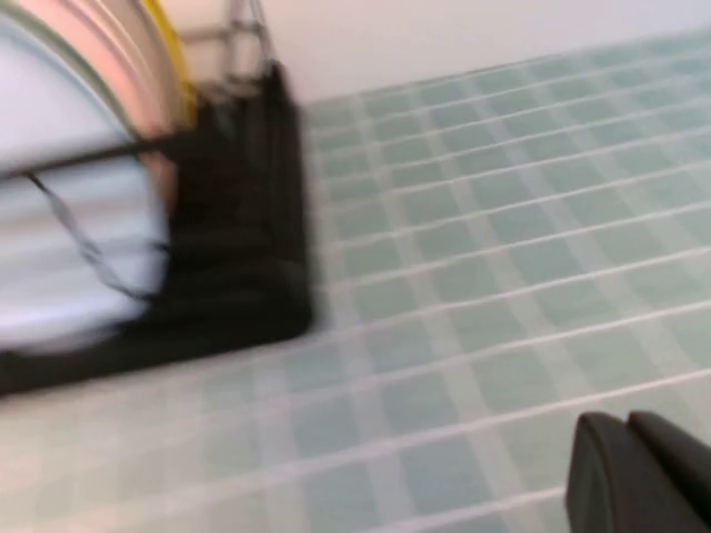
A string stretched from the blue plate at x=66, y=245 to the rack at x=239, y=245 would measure 3.6 in.
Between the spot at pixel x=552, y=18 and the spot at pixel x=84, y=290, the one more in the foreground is the spot at pixel x=84, y=290.
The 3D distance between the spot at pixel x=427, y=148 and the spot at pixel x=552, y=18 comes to 6.9 in.
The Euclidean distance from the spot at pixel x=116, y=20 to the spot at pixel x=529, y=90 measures 13.4 in.
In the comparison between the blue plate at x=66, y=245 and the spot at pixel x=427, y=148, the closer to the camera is the blue plate at x=66, y=245.
